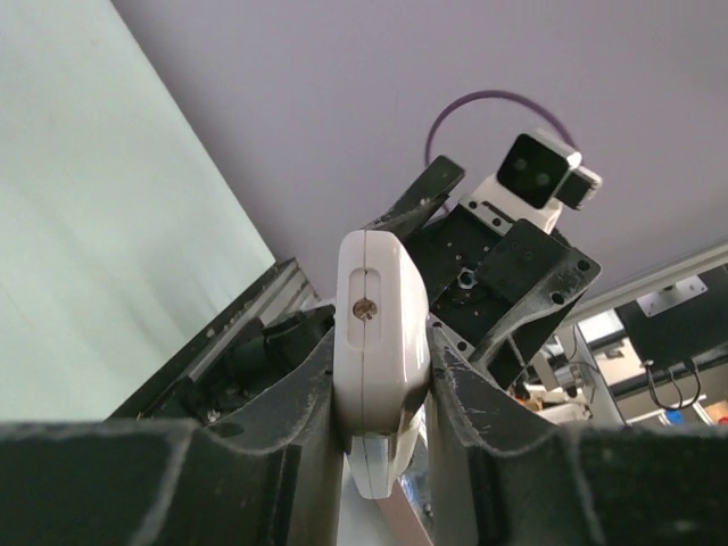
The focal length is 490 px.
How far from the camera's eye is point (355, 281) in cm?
11.2

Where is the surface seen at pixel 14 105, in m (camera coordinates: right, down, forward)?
(-0.344, -0.165, 0.499)

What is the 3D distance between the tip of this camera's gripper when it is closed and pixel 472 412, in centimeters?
6.7

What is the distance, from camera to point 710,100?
2.188 ft

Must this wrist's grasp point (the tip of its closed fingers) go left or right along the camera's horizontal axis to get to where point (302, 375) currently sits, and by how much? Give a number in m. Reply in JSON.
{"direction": "left", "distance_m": 0.020}

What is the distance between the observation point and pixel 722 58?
2.113 feet

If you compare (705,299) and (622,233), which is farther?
(705,299)

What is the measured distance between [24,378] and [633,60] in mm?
796

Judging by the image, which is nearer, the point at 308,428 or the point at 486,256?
the point at 308,428

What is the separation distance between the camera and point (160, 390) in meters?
0.511

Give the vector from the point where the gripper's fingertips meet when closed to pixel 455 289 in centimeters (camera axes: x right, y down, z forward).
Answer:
(5.0, -0.9, 15.5)

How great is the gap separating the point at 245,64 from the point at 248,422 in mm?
770

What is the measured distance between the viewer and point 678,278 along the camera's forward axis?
767mm

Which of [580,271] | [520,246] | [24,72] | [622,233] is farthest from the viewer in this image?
[622,233]

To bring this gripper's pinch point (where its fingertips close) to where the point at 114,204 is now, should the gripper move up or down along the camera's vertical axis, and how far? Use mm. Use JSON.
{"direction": "up", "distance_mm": 96}

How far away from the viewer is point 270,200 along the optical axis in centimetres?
82.9

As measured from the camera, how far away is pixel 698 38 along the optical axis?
639mm

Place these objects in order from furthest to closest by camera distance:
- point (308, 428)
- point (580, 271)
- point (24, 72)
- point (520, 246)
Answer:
1. point (24, 72)
2. point (520, 246)
3. point (580, 271)
4. point (308, 428)

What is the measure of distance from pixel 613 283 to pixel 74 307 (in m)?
0.761

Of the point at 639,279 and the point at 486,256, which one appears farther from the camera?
the point at 639,279

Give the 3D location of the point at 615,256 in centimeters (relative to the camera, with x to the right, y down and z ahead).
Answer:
(41.4, -2.7, 77.7)

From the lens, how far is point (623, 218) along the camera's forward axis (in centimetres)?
75.1

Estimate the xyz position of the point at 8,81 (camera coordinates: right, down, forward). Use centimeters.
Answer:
(-35.3, -19.1, 50.5)

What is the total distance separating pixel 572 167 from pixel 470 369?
9.30 inches

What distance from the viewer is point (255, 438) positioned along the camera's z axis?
0.231 ft

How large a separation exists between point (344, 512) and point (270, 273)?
0.380 m

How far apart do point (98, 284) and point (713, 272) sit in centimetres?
96.6
